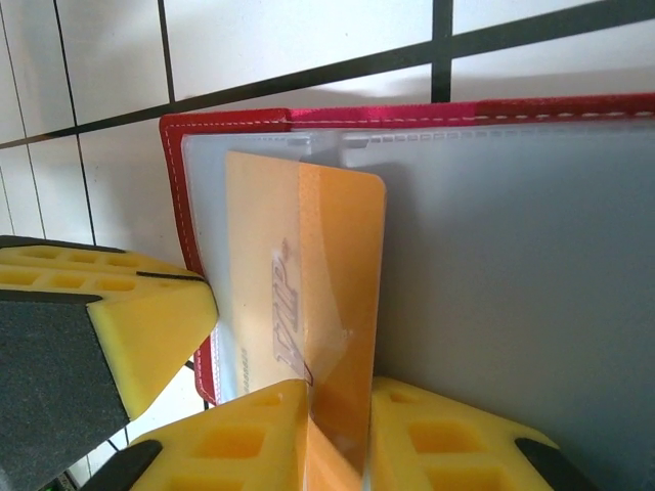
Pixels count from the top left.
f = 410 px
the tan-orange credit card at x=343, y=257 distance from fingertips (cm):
3.5
